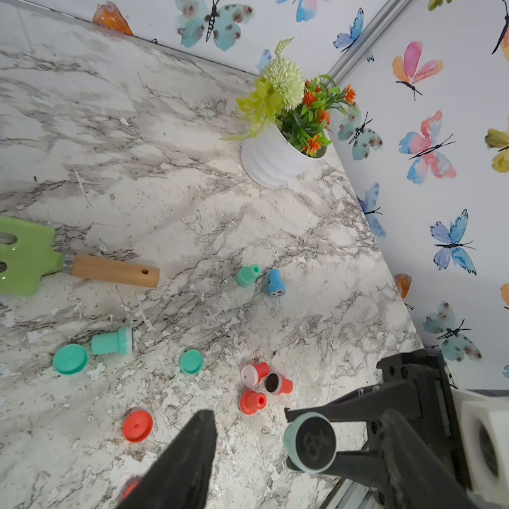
From the look of it, the green fork at x=29, y=257 is 27.5 cm from the camera.
The teal cap at x=71, y=359 sits 27.8 cm from the gripper's fingertips.
To bring the tool in line with the green fork at x=29, y=257, nudge it left.
